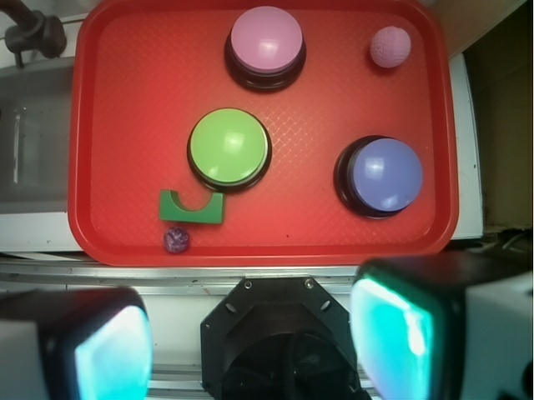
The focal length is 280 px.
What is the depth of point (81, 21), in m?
0.31
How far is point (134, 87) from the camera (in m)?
0.30
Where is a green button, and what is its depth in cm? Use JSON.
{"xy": [228, 147], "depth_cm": 26.4}
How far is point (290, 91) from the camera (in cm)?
29.9
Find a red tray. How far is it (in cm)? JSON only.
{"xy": [92, 125], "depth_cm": 30.1}
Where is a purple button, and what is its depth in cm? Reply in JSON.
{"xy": [385, 175], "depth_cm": 26.1}
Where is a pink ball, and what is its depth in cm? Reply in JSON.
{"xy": [390, 45], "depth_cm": 27.1}
